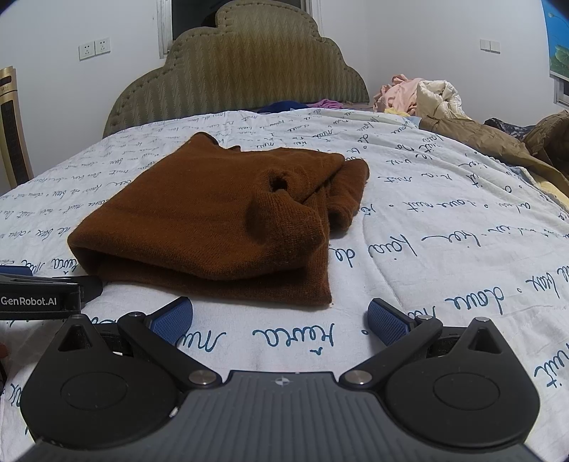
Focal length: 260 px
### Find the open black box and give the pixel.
I don't see the open black box anywhere in the frame.

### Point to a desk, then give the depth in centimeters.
This photo doesn't show any desk.

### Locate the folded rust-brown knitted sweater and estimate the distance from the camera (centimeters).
x=213, y=216, 18.9 cm

